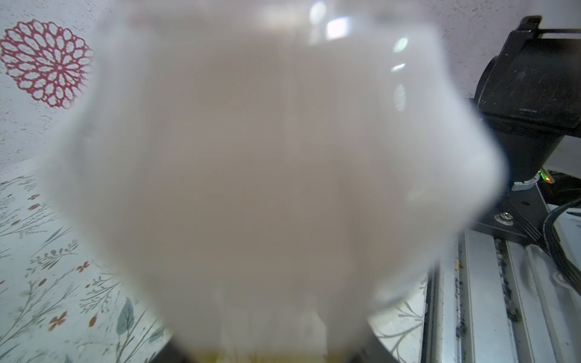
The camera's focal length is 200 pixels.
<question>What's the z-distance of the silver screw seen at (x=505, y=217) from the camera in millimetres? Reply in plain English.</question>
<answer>The silver screw seen at (x=505, y=217) sits about 203 millimetres away.</answer>
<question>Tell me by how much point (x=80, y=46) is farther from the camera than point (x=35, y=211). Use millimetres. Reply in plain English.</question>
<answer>158 millimetres.</answer>
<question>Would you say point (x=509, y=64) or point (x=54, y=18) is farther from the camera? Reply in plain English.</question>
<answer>Point (x=54, y=18) is deeper.</answer>
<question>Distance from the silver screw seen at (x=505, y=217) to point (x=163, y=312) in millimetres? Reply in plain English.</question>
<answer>About 336 millimetres apart.</answer>
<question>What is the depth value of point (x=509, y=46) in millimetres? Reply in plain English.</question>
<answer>Looks like 193 millimetres.</answer>
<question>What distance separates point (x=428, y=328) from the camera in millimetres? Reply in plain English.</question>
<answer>Depth: 151 millimetres.</answer>
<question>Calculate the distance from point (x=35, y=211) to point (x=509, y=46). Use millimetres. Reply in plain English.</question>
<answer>632 millimetres or so.</answer>
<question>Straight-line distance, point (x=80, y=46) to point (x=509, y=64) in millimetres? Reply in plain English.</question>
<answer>I'd say 759 millimetres.</answer>
